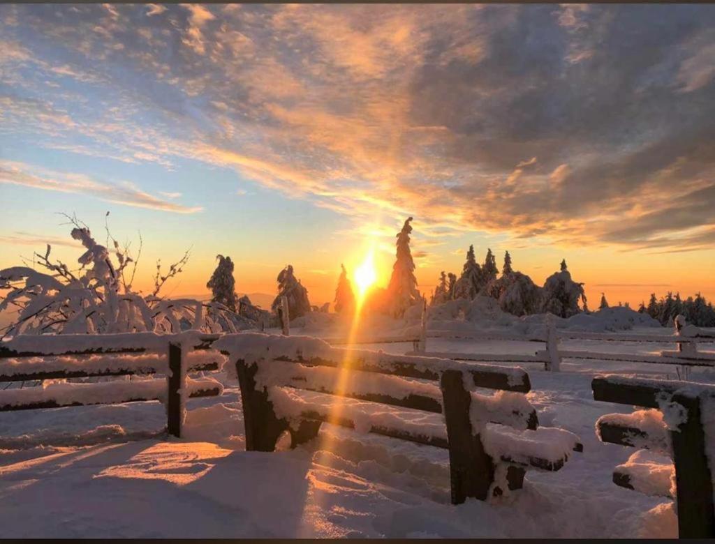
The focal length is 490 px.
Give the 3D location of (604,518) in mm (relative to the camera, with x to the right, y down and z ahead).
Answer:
(2172, 2172, 4316)

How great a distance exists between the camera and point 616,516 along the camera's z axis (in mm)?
4367

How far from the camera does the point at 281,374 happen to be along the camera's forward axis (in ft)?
18.0

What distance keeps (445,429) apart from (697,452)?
2057mm

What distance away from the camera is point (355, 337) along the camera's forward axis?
18281 mm

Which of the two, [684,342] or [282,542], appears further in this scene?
[684,342]

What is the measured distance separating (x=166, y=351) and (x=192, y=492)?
110 inches

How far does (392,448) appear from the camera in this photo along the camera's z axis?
6.20m

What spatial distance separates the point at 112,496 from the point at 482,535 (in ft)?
9.06

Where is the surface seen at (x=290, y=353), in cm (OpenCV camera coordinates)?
(-70, 86, 518)

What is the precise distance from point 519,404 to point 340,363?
5.56 feet

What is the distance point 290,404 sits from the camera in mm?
5543

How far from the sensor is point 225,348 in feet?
18.5

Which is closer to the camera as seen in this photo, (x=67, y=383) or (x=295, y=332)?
(x=67, y=383)

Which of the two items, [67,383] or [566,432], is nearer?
[566,432]

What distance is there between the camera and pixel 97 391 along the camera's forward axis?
6141 mm

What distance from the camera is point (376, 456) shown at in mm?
5594

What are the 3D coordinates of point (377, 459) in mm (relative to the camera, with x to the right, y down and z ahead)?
(226, 2135, 5566)

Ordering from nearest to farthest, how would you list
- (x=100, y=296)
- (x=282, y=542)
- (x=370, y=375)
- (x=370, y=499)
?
(x=282, y=542)
(x=370, y=499)
(x=370, y=375)
(x=100, y=296)

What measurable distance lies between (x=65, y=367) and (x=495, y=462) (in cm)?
496

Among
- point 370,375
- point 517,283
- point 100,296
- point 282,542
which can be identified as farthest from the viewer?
point 517,283

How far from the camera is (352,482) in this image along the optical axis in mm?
4398

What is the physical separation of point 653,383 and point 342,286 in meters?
49.6
